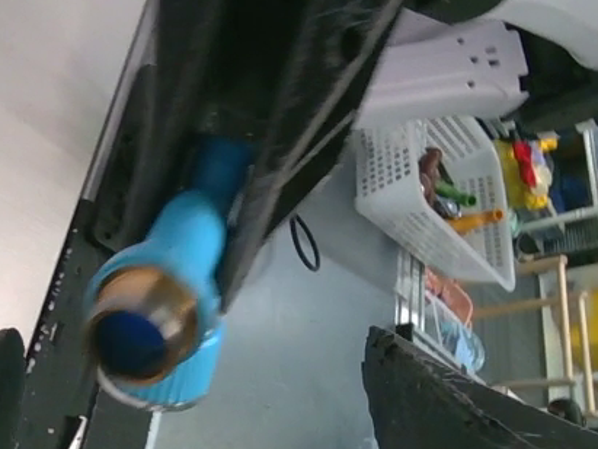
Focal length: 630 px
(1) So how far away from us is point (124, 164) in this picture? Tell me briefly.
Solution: Relative to the camera, point (124, 164) sits at a depth of 54.1 centimetres.
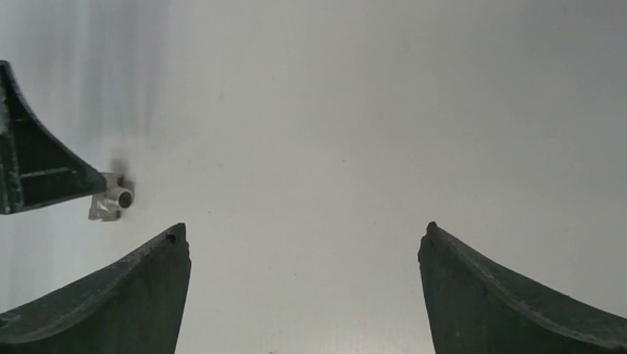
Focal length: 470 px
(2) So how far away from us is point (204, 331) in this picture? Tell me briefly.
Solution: Relative to the camera, point (204, 331) sits at a depth of 36.4 centimetres.
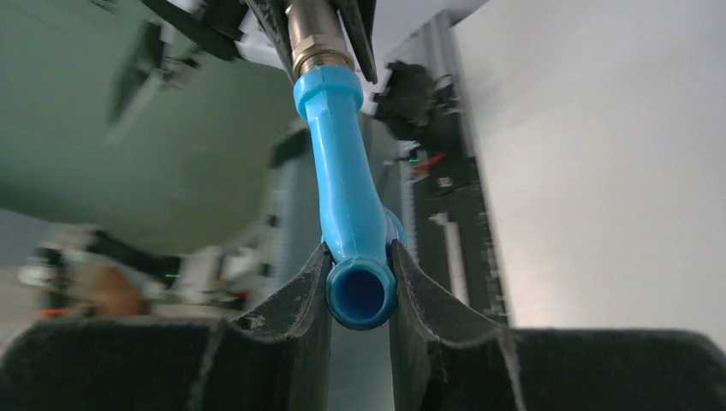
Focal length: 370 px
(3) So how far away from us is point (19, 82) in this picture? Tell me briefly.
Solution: Relative to the camera, point (19, 82) sits at a depth of 118.6 centimetres.
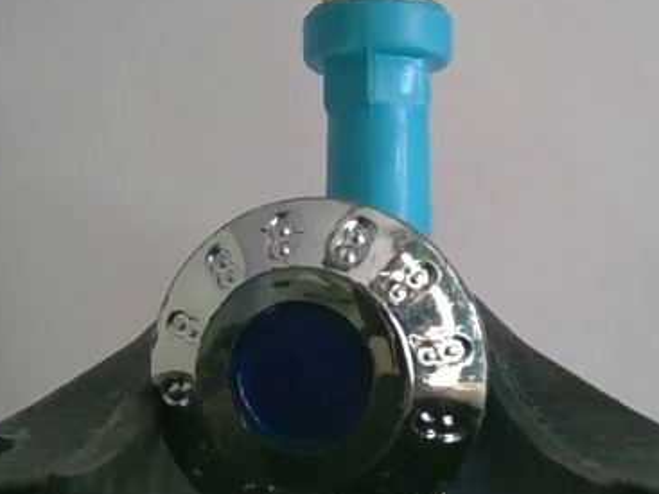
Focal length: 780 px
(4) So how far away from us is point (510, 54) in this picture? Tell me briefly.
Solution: Relative to the camera, point (510, 54) sits at a depth of 71.7 centimetres.
